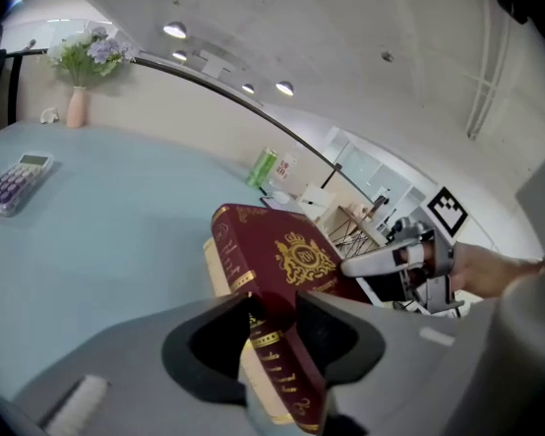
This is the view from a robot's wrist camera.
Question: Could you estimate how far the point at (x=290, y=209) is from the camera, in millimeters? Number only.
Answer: 549

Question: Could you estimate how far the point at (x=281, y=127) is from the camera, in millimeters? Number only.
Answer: 666

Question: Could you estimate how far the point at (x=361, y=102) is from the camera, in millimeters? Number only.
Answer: 2750

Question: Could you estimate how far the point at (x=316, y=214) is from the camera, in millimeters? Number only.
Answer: 1042

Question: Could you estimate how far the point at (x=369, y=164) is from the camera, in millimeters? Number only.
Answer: 4275

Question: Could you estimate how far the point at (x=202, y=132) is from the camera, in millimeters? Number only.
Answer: 505

